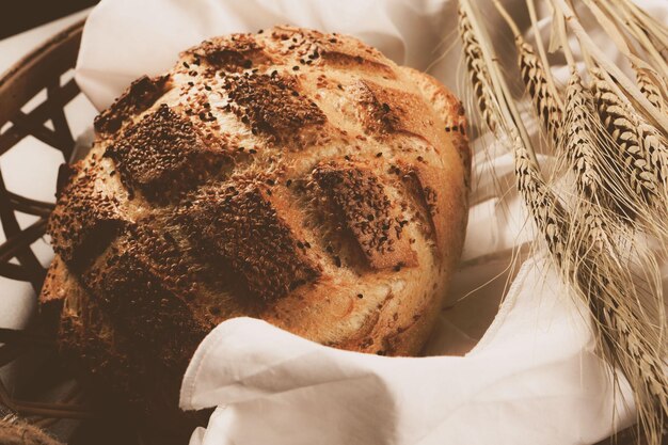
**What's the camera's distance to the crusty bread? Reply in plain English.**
In camera coordinates, the crusty bread has a depth of 19.4 inches.

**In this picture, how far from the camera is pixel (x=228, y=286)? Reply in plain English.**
Looking through the camera, pixel (x=228, y=286) is about 19.4 inches away.

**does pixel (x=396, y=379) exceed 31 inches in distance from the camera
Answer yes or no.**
No.

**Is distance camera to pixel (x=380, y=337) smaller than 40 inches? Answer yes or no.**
Yes.

